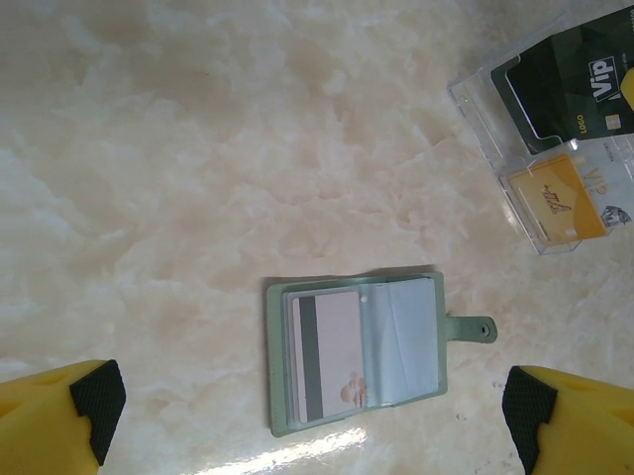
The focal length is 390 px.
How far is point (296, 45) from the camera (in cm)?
29.3
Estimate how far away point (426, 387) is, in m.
0.317
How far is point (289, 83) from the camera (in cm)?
28.9
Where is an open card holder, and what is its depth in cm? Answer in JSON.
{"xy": [411, 341], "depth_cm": 31.1}
